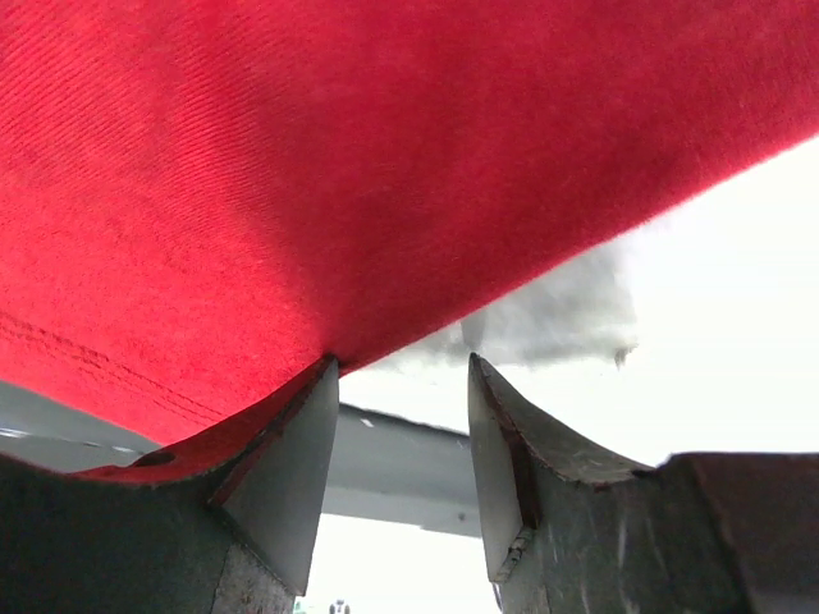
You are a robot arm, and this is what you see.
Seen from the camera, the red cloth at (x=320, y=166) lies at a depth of 0.097 m.
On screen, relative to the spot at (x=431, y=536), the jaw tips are higher.
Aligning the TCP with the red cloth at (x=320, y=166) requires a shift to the left.
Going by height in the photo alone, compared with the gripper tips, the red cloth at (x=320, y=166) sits higher.
